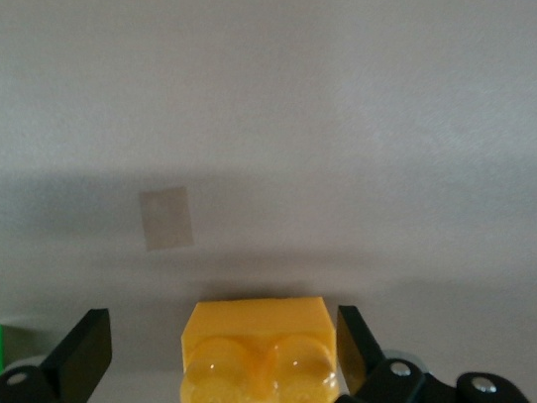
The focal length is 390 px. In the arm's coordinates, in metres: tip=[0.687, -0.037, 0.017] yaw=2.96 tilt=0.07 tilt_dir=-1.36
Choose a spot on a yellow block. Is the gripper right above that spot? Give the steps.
Yellow block: pixel (261, 353)
Spot straight below the gripper: (230, 293)
Error right in the picture ≈ 0.015 m
Error up in the picture ≈ -0.012 m
Picture right, in the arm's axes = (cos(yaw), sin(yaw)) = (cos(2.96), sin(2.96)) = (-0.984, 0.181)
Picture up, in the arm's axes = (-sin(yaw), cos(yaw)) = (-0.181, -0.984)
Move = error right × picture right + error up × picture up = 0.015 × (-0.984, 0.181) + (-0.012) × (-0.181, -0.984) = (-0.013, 0.015) m
Goal = tip + move = (0.687, -0.037) + (-0.013, 0.015) = (0.674, -0.022) m
Distance to move = √((-0.013)² + 0.015²) = 0.01985 m
Lined up (within 0.02 m)? 0.01985 < 0.02, so yes
